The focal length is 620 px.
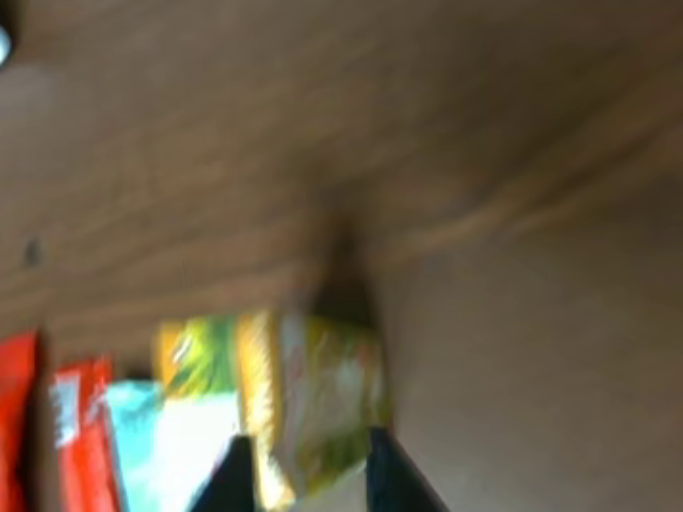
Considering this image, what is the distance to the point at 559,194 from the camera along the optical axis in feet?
0.937

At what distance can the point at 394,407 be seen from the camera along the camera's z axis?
286mm

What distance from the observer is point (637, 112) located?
0.284 metres

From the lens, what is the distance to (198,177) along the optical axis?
333 mm

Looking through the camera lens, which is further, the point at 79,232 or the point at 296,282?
the point at 79,232

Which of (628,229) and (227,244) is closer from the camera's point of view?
(628,229)

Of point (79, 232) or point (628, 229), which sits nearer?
point (628, 229)

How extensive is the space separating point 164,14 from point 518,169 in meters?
0.222

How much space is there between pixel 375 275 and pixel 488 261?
0.052 m

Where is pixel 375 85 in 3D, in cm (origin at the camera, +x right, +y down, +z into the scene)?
(1.6, -8.6, 31.7)

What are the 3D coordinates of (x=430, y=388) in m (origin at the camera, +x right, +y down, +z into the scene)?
(0.040, 0.060, 0.284)

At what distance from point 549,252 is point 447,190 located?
0.175 ft

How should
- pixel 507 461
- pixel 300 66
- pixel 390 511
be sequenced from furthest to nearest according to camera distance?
pixel 300 66 > pixel 507 461 > pixel 390 511

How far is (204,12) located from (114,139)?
3.51 inches

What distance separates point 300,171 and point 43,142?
0.168 metres

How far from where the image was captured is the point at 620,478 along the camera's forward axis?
259 millimetres

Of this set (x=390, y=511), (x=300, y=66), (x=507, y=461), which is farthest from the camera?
(x=300, y=66)

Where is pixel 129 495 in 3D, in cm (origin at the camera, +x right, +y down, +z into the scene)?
(-9.8, 11.1, 28.1)

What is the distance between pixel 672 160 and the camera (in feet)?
0.908

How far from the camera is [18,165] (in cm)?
36.6

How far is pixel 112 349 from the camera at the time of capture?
0.327m

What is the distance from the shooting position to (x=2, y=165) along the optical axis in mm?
369

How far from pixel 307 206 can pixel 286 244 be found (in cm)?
2.2
